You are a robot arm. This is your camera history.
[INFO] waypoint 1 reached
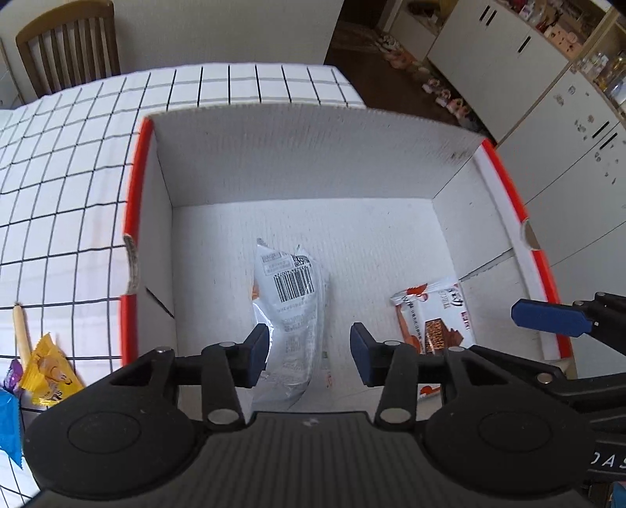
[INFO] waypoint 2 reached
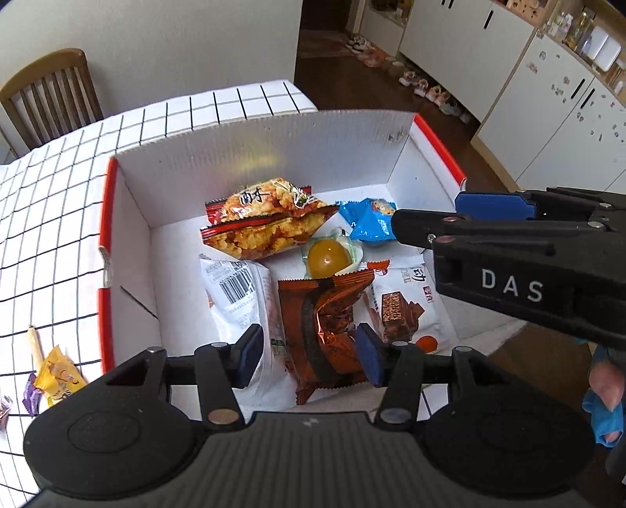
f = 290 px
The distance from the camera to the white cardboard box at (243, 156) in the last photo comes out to 239 mm.
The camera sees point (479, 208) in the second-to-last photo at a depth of 238 mm.
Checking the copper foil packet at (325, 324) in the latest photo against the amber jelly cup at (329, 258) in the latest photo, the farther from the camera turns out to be the amber jelly cup.
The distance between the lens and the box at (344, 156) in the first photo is 225 mm.
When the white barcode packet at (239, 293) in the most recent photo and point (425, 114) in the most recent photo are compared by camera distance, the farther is point (425, 114) in the most recent photo.
